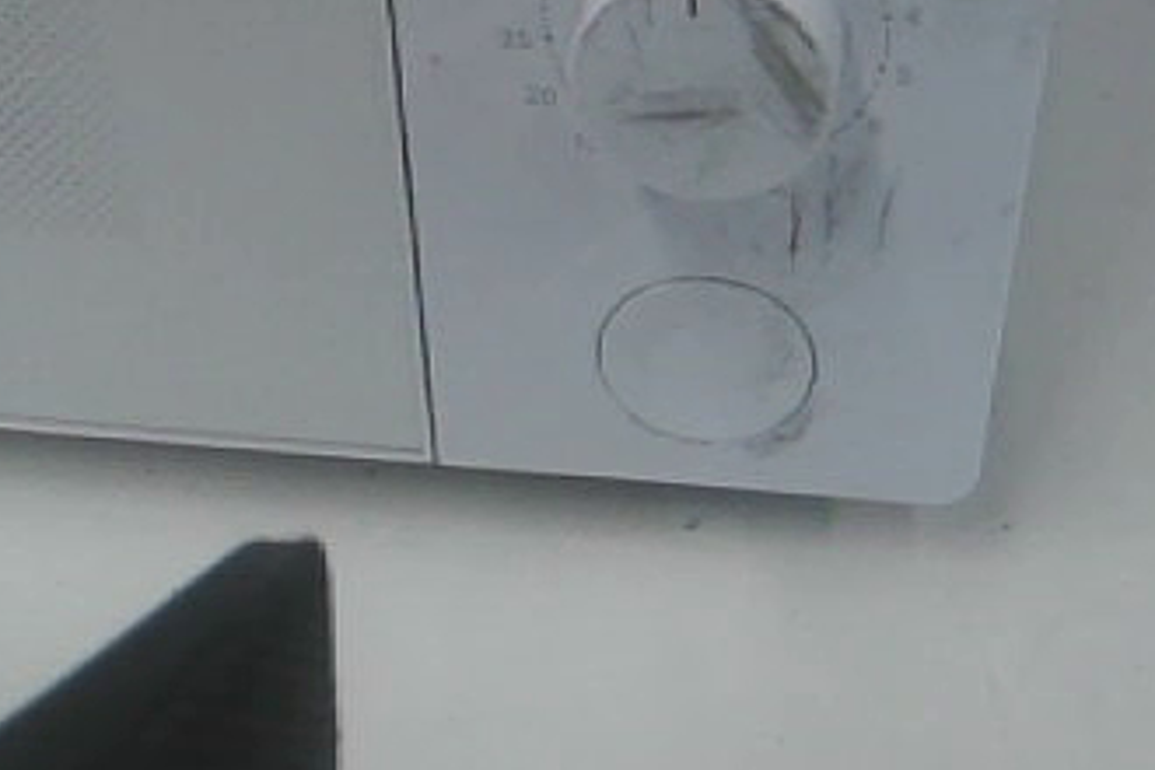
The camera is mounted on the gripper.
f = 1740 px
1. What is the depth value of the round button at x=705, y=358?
28.3 cm.
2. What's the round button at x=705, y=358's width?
3.5 cm.
